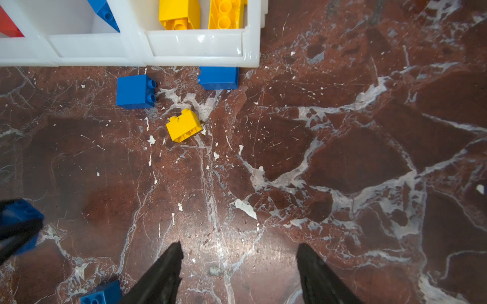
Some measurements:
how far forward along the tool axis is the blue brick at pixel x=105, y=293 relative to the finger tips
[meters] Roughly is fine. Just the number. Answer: 0.04
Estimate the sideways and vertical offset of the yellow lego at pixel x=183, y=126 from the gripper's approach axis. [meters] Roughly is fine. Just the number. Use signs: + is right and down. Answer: [-0.06, -0.03]
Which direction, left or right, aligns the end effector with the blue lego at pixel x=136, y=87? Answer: left
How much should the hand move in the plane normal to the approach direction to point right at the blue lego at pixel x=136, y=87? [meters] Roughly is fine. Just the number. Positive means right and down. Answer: [-0.11, -0.06]
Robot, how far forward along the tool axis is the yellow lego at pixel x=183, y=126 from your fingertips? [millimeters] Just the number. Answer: 114
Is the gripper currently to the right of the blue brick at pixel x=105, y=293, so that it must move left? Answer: Yes
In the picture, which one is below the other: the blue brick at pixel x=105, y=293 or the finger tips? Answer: The blue brick at pixel x=105, y=293
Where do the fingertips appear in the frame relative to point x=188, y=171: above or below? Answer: Below
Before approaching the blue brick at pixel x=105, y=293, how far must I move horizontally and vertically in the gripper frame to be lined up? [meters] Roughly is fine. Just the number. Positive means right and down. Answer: [-0.14, 0.12]
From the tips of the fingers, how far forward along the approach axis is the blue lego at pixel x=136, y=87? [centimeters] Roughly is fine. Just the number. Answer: 15
